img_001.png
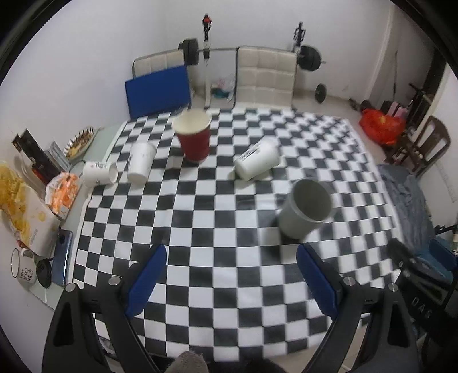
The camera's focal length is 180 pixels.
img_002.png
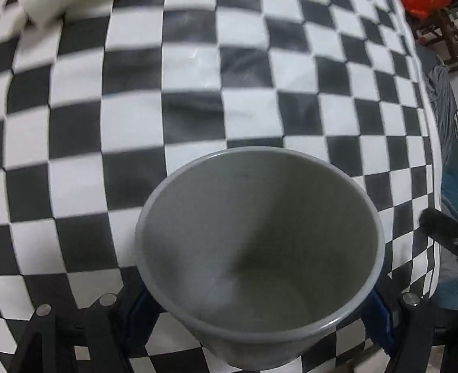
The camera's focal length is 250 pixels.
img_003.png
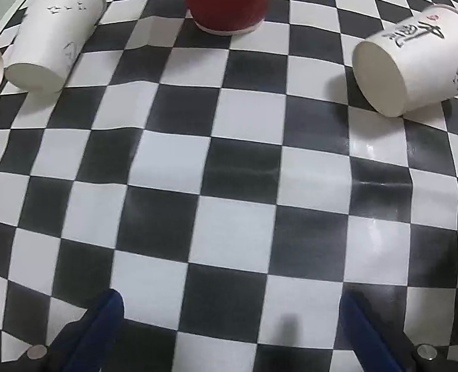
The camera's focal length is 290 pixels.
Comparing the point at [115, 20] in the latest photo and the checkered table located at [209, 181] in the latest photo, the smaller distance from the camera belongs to the checkered table located at [209, 181] in the latest photo.
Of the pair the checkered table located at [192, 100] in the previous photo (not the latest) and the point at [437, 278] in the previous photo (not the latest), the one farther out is the point at [437, 278] in the previous photo (not the latest).
